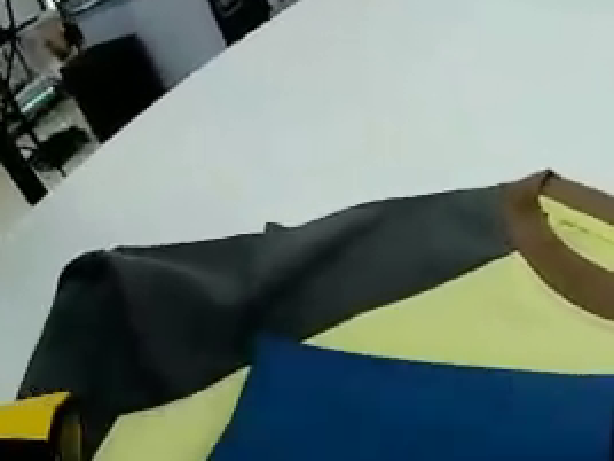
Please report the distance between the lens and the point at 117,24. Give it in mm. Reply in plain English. The point at 117,24 lies at roughly 2138 mm from the camera.
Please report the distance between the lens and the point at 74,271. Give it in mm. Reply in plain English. The point at 74,271 lies at roughly 250 mm from the camera.
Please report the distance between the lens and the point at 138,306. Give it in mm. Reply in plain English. The point at 138,306 lies at roughly 213 mm from the camera.
